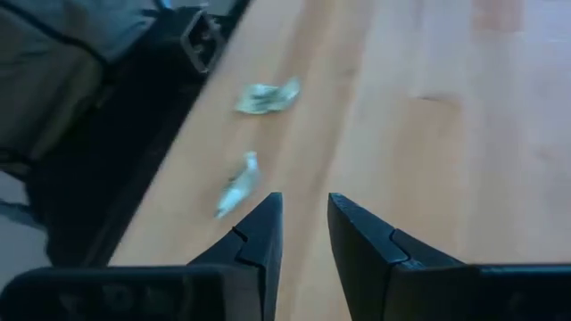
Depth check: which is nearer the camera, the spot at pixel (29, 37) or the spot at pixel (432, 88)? The spot at pixel (432, 88)
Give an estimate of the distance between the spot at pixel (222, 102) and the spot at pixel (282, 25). 11.2cm
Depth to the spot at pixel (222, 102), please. 26.9cm
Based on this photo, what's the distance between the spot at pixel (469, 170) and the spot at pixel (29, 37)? 62.8cm
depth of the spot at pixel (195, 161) 24.3cm
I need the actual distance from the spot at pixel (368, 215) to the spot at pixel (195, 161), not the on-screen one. 18.7cm
